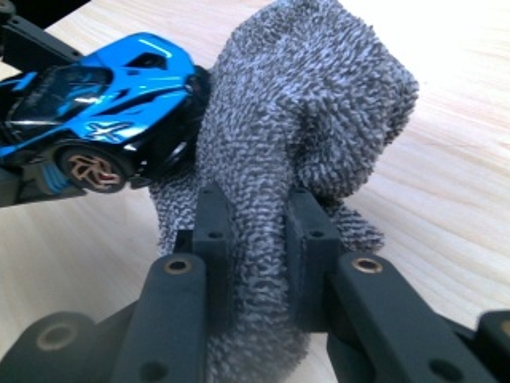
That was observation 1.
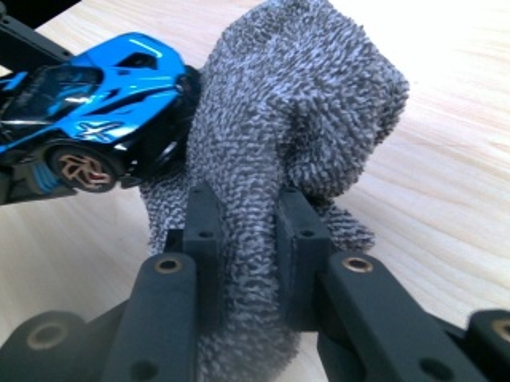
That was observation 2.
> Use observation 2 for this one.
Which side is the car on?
Left
